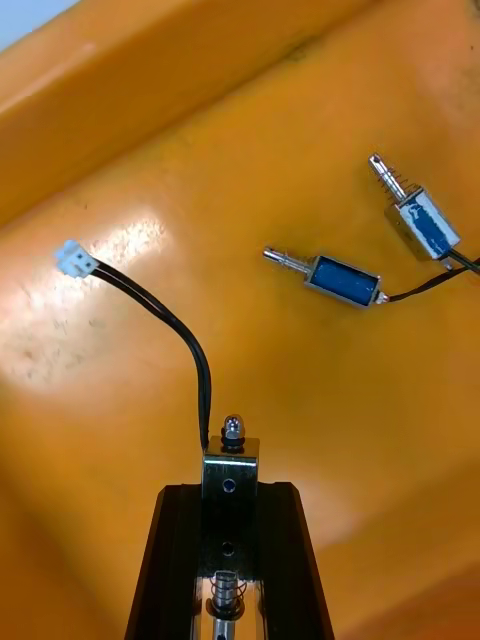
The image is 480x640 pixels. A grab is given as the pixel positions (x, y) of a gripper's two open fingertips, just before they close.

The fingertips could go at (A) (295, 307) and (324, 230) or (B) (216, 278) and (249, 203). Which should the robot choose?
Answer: A

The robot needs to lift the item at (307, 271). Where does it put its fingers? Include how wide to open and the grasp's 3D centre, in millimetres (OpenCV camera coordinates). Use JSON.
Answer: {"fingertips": [[307, 312], [339, 235]], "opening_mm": 38, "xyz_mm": [43, -16, 180]}

